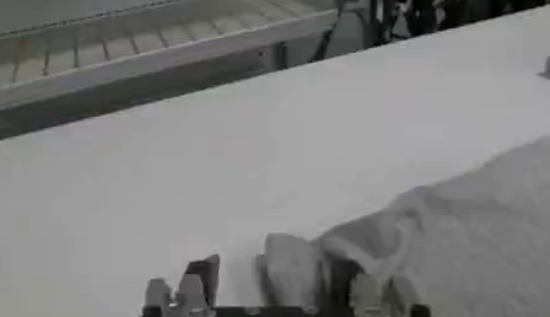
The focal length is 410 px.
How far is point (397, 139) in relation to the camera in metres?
0.339

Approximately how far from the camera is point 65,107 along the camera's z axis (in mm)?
1057

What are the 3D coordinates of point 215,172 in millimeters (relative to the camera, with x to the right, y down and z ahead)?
(-47, 11, 316)

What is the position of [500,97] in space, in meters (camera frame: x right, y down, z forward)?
(0.206, -0.056, 0.387)

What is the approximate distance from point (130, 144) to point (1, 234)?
128 millimetres

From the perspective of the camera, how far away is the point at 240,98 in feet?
1.384

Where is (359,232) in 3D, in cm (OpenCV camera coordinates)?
(4.6, 4.1, 22.6)

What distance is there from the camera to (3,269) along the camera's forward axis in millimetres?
244

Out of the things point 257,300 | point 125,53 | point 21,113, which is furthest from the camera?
point 21,113

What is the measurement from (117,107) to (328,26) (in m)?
0.613

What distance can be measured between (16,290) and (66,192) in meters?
0.095

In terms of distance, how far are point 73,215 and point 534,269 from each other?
29.2 cm

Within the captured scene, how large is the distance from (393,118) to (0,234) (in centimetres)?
32.7

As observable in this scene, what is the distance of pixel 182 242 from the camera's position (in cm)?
25.5

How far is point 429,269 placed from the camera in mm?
224

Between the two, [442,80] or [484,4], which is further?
[484,4]

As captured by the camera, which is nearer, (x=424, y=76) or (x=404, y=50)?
(x=424, y=76)

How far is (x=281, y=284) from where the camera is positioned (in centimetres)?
20.5

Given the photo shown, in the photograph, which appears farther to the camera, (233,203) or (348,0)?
(348,0)

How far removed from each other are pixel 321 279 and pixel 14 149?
1.068 ft

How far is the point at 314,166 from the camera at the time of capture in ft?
1.034

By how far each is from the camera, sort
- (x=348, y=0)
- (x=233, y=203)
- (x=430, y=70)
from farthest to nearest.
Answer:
(x=348, y=0)
(x=430, y=70)
(x=233, y=203)

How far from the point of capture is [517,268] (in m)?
0.221
